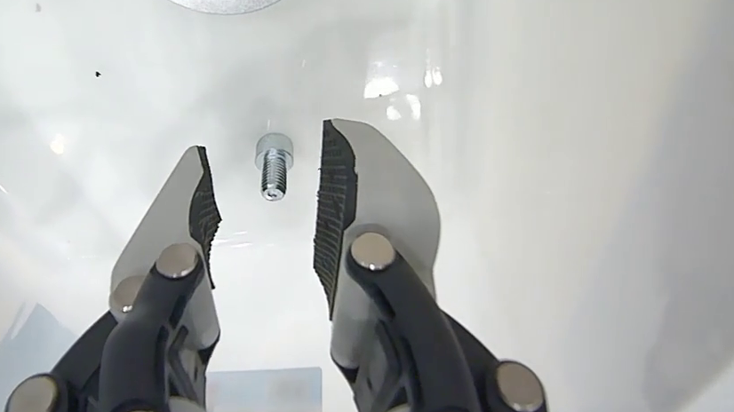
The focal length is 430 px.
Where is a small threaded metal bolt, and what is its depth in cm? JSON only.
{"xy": [273, 152], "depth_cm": 13.6}
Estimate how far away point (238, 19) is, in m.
0.112
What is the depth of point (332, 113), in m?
0.132
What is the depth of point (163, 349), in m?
0.070
